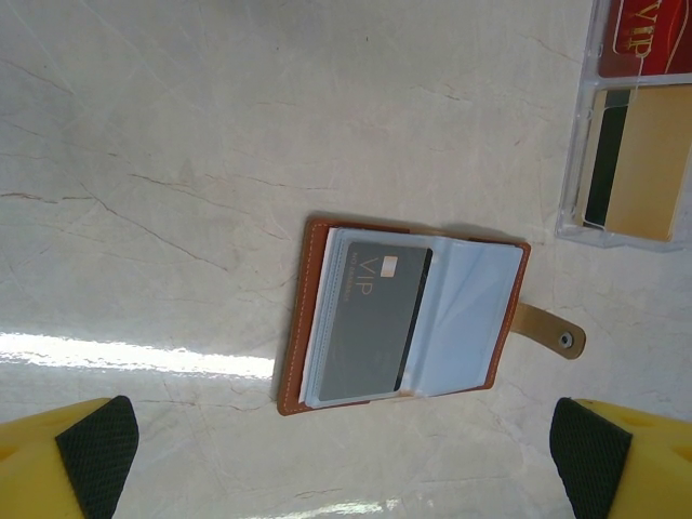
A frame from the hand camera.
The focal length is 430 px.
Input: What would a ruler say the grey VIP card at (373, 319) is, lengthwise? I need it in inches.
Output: Approximately 3.3 in.
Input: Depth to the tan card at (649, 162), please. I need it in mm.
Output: Approximately 246 mm.
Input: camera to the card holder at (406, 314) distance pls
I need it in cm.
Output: Approximately 23.2 cm.
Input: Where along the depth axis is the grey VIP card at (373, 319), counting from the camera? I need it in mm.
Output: Approximately 222 mm.
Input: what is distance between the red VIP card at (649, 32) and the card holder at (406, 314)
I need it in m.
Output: Approximately 0.208 m.
